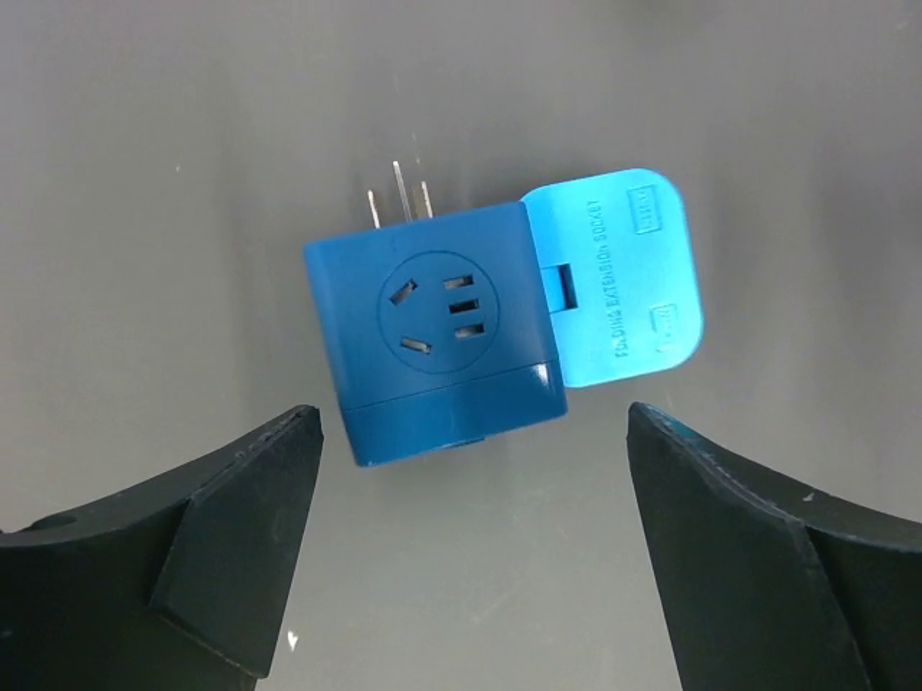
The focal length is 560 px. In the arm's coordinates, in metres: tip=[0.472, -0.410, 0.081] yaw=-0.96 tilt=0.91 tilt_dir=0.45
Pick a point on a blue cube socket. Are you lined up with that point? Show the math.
Blue cube socket: at (440, 341)
Spot straight below the gripper: (469, 417)
Gap right in the image ≈ -0.008 m
Gap up in the image ≈ 0.020 m
Image right, in the arm's axes = (cos(yaw), sin(yaw)) = (cos(-0.96), sin(-0.96)) = (0.574, -0.819)
Image up, in the arm's axes = (-sin(yaw), cos(yaw)) = (0.819, 0.574)
Move = gap right * image right + gap up * image up = -0.008 * (0.574, -0.819) + 0.020 * (0.819, 0.574) = (0.012, 0.018) m
Target = tip + move = (0.472, -0.410) + (0.012, 0.018) = (0.484, -0.392) m
Distance to move = sqrt(0.012^2 + 0.018^2) = 0.022 m
Lined up (within 0.02 m)? 0.022 >= 0.02, so no
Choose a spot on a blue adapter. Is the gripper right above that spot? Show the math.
Blue adapter: at (450, 313)
Spot straight below the gripper: (469, 417)
Gap right in the image ≈ -0.006 m
Gap up in the image ≈ 0.028 m
Image right, in the arm's axes = (cos(yaw), sin(yaw)) = (cos(-0.96), sin(-0.96)) = (0.574, -0.819)
Image up, in the arm's axes = (-sin(yaw), cos(yaw)) = (0.819, 0.574)
Move = gap right * image right + gap up * image up = -0.006 * (0.574, -0.819) + 0.028 * (0.819, 0.574) = (0.019, 0.021) m
Target = tip + move = (0.472, -0.410) + (0.019, 0.021) = (0.491, -0.389) m
Distance to move = sqrt(0.019^2 + 0.021^2) = 0.028 m
Lined up (within 0.02 m)? 0.028 >= 0.02, so no
